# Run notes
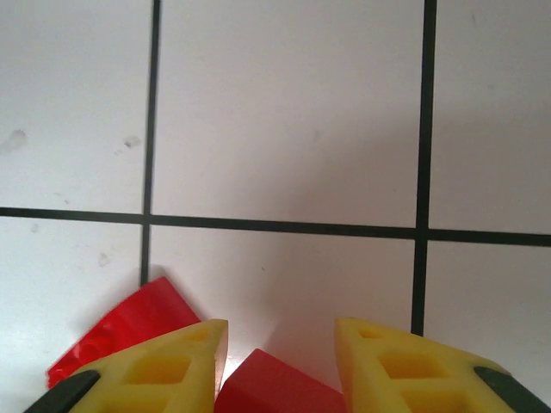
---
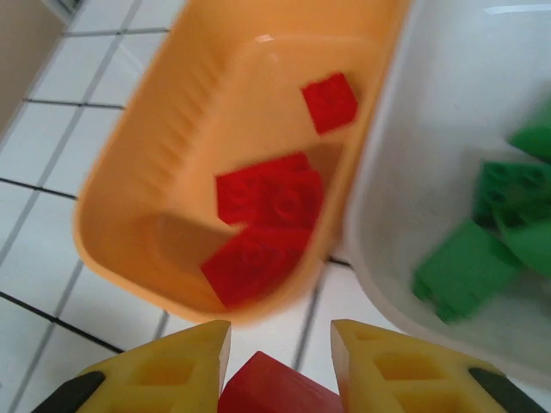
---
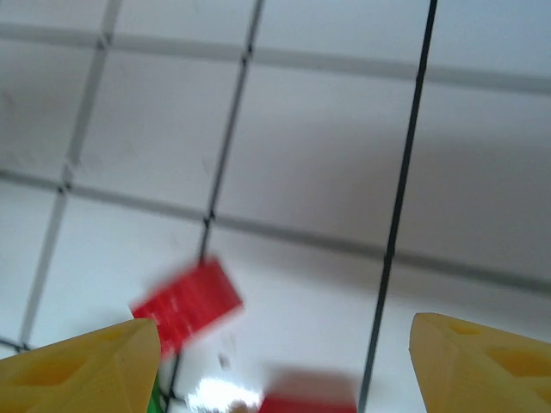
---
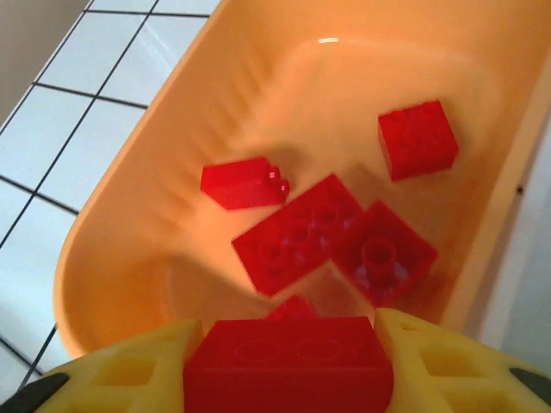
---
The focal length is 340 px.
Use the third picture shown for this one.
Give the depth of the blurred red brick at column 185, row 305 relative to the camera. 17.2 cm
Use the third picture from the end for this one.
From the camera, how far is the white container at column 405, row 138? 20.8 cm
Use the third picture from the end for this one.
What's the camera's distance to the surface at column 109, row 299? 26.0 cm
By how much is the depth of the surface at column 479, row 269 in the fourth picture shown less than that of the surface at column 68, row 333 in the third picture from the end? 16.1 cm
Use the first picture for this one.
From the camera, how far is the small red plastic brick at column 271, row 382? 10.2 cm
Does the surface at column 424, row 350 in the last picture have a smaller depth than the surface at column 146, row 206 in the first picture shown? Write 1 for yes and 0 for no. 1
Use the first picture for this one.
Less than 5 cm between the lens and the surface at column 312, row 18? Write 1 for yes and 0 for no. 0
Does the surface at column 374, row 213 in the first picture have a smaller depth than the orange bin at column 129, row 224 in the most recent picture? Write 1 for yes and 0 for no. 1
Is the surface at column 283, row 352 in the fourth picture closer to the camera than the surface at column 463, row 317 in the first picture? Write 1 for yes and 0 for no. 1
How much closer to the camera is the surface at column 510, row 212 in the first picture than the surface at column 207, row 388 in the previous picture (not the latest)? 7.6 cm
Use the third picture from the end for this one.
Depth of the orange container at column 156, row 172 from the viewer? 25.8 cm
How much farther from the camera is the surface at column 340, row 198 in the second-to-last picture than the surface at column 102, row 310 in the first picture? 4.8 cm
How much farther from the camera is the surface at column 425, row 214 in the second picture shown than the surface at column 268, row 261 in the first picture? 8.2 cm
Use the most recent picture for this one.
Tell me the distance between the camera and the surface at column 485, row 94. 18.1 cm
